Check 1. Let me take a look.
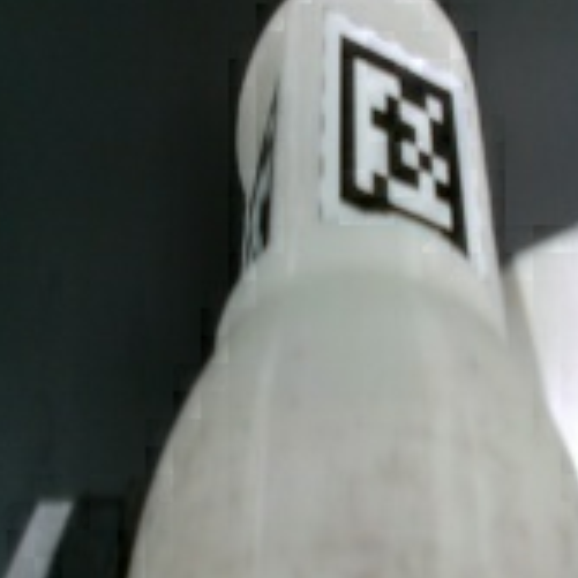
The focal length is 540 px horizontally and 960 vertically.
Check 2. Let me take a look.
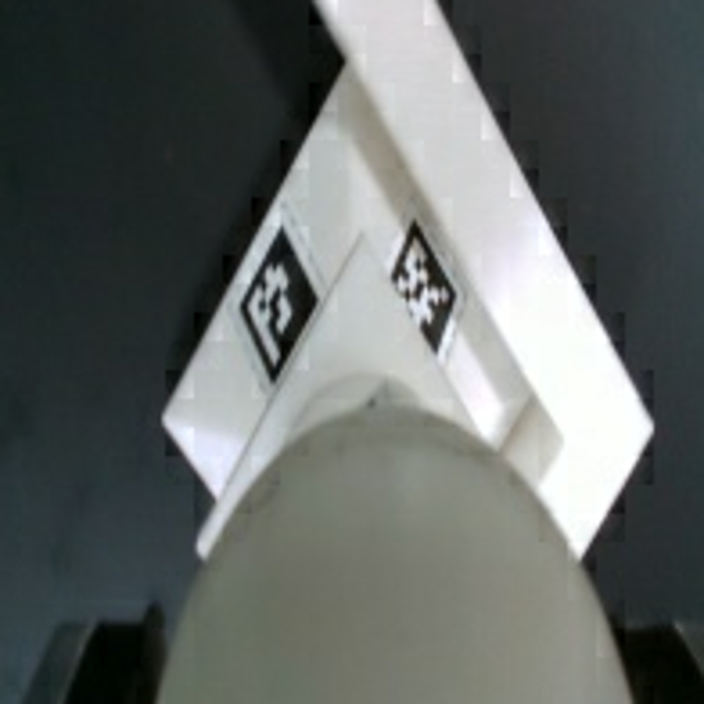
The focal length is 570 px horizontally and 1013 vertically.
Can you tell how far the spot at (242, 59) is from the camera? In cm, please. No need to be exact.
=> The depth is 17 centimeters.
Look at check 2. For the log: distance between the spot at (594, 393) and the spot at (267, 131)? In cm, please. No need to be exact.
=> I get 11 centimeters.
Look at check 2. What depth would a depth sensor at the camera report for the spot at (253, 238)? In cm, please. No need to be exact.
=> Around 18 centimeters.
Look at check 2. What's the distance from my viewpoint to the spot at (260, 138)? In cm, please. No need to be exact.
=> Close to 18 centimeters.
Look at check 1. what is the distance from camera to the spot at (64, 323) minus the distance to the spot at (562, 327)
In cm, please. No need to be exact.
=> Approximately 3 centimeters.
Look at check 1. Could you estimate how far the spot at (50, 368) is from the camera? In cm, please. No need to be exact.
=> I'd say 16 centimeters.
